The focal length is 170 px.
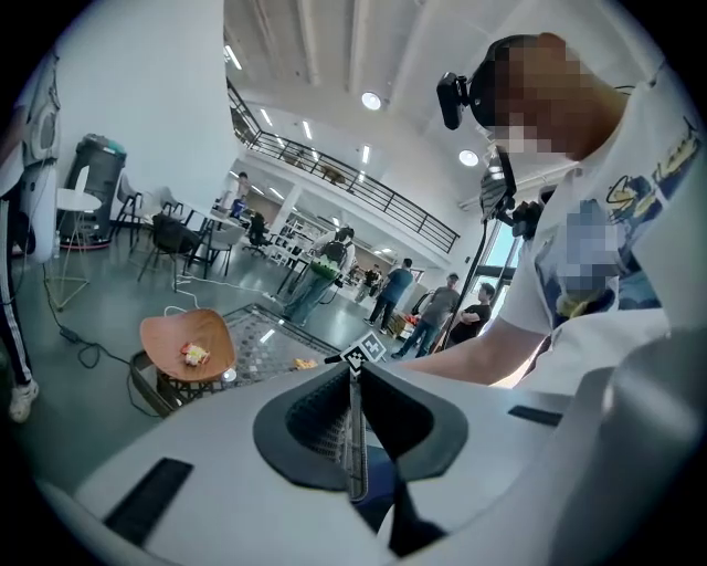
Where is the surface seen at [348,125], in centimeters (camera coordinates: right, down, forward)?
(-23.9, -489.5, 413.7)

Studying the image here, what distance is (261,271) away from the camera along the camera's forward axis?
326.3cm

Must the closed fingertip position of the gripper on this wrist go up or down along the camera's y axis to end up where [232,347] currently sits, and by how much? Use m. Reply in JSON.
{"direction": "down", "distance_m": 0.132}

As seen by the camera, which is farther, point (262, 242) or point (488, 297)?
point (262, 242)

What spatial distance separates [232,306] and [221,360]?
5.592 feet

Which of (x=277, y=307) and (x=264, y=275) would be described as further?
(x=264, y=275)

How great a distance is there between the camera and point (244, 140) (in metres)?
3.96

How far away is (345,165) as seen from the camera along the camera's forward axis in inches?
186.79

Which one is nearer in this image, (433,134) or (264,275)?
(264,275)

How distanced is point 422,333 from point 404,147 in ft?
17.59

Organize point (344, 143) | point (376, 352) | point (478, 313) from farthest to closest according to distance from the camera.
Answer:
1. point (344, 143)
2. point (478, 313)
3. point (376, 352)

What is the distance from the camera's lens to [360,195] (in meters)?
5.01

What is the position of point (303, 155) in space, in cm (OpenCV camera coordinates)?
(-180.1, -427.8, 477.3)

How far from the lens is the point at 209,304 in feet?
4.69

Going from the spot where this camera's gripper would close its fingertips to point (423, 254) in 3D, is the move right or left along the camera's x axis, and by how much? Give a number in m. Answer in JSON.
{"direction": "right", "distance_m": 2.135}

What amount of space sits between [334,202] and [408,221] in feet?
7.81

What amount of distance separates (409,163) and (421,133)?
40.04 inches

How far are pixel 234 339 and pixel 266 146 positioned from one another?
6.97 metres

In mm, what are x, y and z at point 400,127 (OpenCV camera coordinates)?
(1336, -4624, 3906)

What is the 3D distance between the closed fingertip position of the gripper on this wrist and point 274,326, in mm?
722

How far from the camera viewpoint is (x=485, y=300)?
7.302 ft

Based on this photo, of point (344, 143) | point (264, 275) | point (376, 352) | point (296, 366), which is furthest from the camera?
point (344, 143)

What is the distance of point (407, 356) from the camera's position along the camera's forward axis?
2.92 m

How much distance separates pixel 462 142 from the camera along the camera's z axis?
11.115 ft

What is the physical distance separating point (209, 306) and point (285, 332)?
1380mm

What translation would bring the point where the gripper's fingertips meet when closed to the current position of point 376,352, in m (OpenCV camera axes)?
(0.041, 0.123, 0.280)

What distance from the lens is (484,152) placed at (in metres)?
3.19
